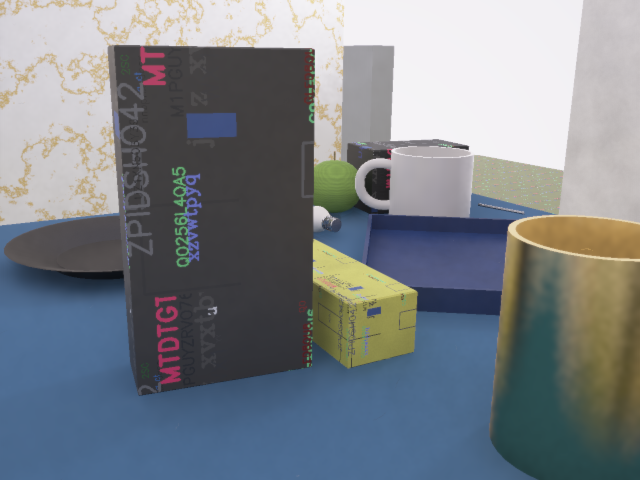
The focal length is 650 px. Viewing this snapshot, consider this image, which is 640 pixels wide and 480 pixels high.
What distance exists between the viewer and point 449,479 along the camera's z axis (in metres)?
0.271

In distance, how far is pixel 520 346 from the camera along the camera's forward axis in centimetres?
26.8

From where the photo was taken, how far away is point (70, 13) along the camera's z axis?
0.850m

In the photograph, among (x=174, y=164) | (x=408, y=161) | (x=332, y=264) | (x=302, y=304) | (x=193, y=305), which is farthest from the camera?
(x=408, y=161)

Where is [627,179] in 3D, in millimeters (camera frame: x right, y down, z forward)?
(474, -93, 1006)

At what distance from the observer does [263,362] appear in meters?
0.354

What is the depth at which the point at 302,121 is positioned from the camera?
0.327 meters

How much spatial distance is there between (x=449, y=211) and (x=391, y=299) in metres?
0.298

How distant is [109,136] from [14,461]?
0.697 metres

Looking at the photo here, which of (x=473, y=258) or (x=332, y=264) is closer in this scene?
(x=332, y=264)

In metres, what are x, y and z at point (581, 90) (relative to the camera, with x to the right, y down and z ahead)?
(0.422, -0.241, 1.055)

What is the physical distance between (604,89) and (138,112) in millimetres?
911

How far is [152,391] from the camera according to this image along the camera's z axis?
33.5 cm

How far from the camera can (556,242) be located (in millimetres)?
306

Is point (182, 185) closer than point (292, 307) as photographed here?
Yes

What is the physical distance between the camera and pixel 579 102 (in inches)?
41.79

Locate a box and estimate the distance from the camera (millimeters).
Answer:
(215, 210), 323 millimeters

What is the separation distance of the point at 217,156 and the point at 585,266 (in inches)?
6.80
